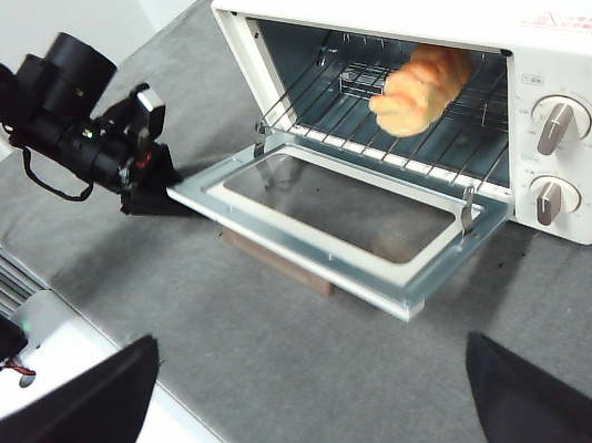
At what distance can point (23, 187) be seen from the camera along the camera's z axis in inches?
30.46

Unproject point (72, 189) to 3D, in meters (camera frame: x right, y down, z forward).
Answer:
(-0.318, -0.045, 0.727)

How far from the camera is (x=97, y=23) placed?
153.1cm

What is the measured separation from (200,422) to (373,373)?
0.524 ft

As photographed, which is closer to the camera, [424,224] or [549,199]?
[549,199]

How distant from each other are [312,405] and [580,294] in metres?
0.236

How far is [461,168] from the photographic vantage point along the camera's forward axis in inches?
17.87

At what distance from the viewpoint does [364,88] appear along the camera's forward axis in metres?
0.612

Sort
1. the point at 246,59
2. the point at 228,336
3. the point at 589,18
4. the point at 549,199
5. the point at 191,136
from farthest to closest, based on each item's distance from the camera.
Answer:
1. the point at 191,136
2. the point at 246,59
3. the point at 228,336
4. the point at 549,199
5. the point at 589,18

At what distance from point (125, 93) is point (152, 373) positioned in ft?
2.688

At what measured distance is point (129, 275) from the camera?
0.581 m

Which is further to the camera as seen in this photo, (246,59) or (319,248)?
(246,59)

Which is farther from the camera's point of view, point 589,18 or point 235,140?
point 235,140

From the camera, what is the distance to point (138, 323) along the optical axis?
532 mm

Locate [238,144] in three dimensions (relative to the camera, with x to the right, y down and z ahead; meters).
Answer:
(-0.076, -0.103, 0.669)

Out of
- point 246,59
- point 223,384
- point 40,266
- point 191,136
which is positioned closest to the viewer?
point 223,384

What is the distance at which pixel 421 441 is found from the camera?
0.369 meters

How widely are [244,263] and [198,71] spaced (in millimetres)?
420

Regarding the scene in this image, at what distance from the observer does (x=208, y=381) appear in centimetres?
46.0

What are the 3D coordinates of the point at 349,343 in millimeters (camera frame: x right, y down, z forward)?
(47, 108, 437)

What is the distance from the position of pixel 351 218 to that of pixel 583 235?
0.711 ft

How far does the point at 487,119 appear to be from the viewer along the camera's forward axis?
52.7cm

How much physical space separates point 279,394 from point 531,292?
0.751ft
